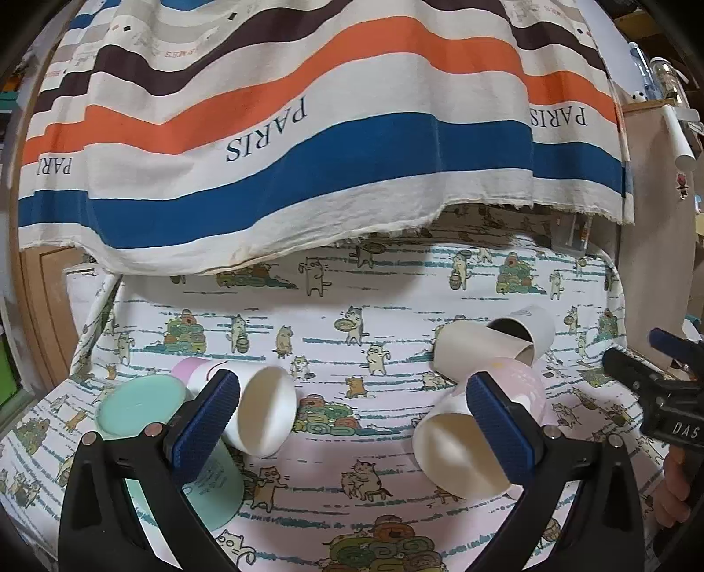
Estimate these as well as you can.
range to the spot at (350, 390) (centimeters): 29.3
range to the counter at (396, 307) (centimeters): 36.0
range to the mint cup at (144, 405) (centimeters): 11.7
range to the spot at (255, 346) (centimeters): 34.7
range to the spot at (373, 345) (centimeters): 35.9
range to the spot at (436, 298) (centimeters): 35.9
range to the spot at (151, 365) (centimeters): 31.7
